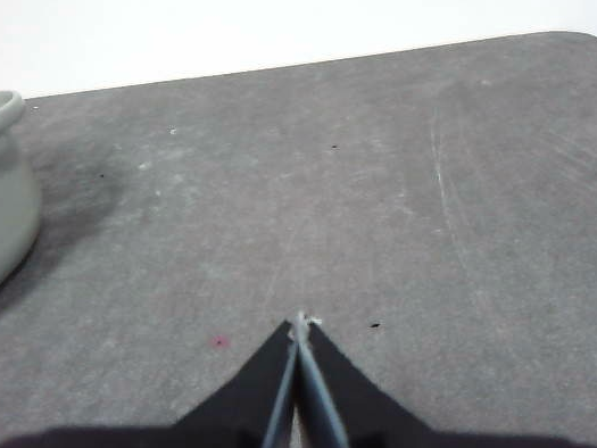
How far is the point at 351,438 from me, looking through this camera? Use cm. 7.4 cm.
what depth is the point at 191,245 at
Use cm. 38.1 cm.
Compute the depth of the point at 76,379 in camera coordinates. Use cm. 28.3 cm.
